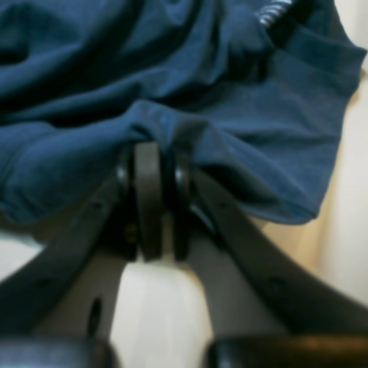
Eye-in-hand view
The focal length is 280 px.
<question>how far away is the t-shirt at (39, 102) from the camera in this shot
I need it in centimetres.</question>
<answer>The depth is 15.1 cm.</answer>
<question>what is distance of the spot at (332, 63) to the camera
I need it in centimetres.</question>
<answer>Its depth is about 19.9 cm.</answer>
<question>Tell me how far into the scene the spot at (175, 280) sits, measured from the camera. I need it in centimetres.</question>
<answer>Roughly 18.0 cm.</answer>
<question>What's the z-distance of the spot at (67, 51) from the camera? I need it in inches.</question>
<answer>5.7 in or so.</answer>
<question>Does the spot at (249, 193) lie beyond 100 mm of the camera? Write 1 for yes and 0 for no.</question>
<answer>1</answer>
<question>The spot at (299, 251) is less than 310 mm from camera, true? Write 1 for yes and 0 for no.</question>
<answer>1</answer>
